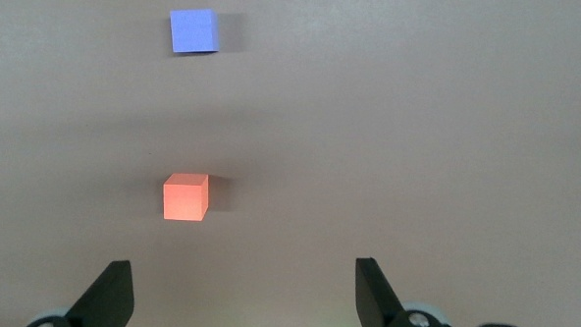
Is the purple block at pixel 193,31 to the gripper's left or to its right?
left
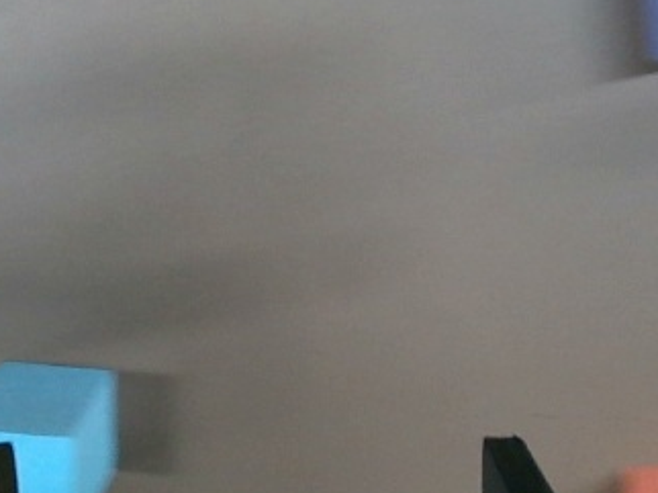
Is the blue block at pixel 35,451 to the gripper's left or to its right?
left
